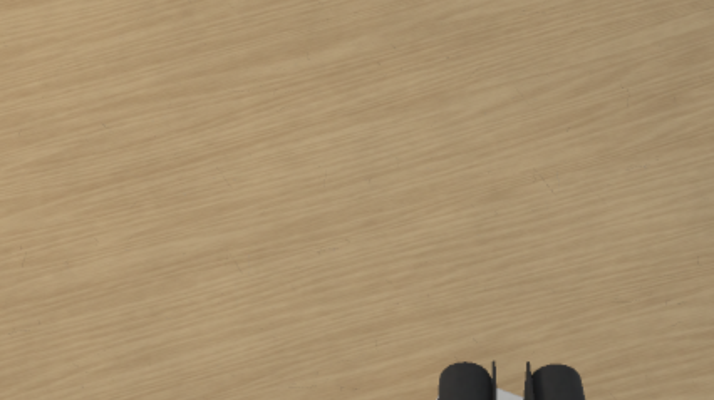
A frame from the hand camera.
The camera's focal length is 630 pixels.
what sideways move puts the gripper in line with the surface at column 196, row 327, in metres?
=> 0.187 metres to the left.
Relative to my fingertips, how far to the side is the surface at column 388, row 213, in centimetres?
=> Roughly 6.2 centimetres to the left for the surface at column 388, row 213.
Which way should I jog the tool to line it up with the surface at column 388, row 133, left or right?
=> For the surface at column 388, row 133, it's left.
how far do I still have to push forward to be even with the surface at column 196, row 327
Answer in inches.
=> 8.8 inches forward.
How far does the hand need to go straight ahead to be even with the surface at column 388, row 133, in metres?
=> 0.320 metres in the pointing direction.
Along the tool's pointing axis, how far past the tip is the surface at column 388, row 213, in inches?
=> Approx. 10.9 inches.
